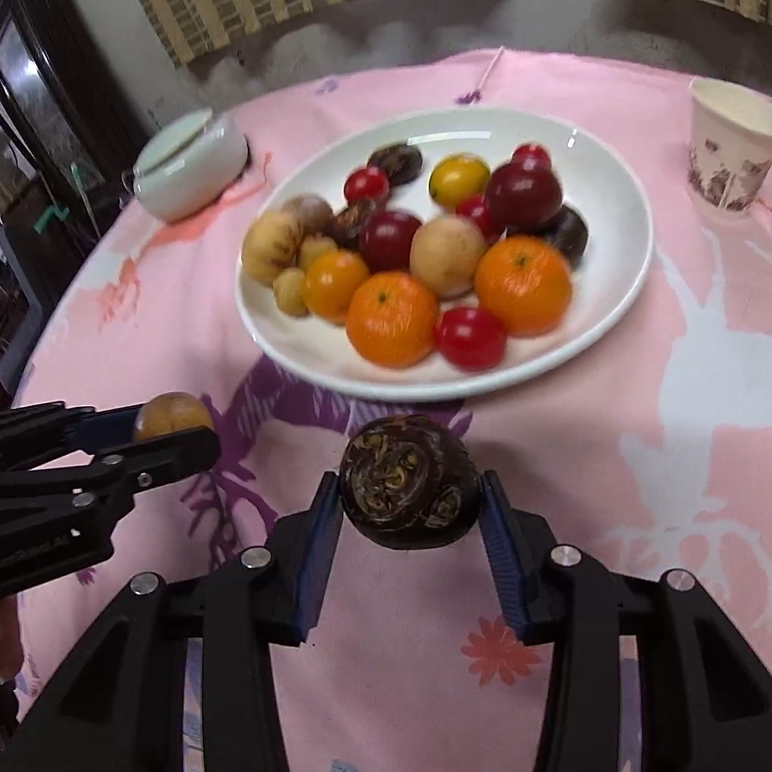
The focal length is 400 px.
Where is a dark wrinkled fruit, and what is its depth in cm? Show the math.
Position in the image: (409, 477)
Opposite edges: (340, 482), (478, 482)
Span in the image = 478 - 340 = 138 px
Physical span ~ 4.0 cm
Distance = focal length * physical span / span in the image = 400 * 4.0 / 138 = 11.6 cm
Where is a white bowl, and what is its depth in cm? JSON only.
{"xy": [197, 154], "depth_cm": 30.2}
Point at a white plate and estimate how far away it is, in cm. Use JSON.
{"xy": [602, 186], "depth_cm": 20.7}
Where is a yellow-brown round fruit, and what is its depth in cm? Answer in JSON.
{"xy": [169, 413], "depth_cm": 13.8}
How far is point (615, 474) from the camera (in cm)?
15.5
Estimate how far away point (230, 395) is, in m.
0.225
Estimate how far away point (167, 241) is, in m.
0.339
